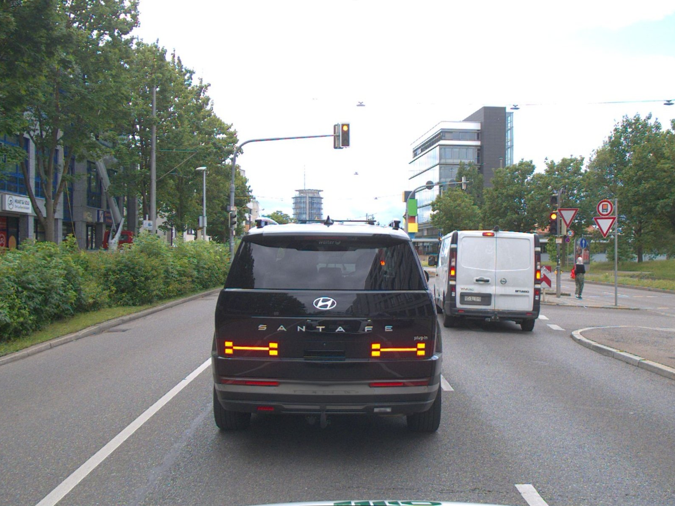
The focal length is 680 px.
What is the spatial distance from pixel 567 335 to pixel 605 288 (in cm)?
2141

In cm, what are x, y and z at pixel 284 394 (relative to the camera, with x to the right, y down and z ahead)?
(-38, 97, 490)

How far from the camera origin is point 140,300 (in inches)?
701

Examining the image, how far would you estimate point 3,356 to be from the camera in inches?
400

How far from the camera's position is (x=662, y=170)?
47.8 metres

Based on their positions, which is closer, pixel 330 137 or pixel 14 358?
pixel 14 358

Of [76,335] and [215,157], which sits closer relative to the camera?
[76,335]

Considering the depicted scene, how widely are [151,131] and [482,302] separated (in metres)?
32.5

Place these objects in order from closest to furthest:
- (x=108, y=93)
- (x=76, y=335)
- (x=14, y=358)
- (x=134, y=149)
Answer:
(x=14, y=358) → (x=76, y=335) → (x=108, y=93) → (x=134, y=149)

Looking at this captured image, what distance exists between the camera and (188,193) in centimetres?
4824

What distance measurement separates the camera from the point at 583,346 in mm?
11303

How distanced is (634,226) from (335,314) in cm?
6037

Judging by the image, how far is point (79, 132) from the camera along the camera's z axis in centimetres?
2756

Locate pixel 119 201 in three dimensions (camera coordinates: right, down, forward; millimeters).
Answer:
(-15863, -3576, 49886)

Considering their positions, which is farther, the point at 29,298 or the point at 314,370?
the point at 29,298

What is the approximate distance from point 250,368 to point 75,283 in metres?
10.9

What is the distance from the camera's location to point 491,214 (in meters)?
66.7

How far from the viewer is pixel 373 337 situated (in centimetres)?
491

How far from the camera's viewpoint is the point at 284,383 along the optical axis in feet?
16.2

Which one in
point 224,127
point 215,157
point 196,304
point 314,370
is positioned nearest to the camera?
point 314,370

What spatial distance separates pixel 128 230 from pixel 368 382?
52.0m

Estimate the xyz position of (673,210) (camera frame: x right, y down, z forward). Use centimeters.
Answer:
(2155, -258, 4316)

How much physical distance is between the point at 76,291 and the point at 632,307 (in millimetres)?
18300
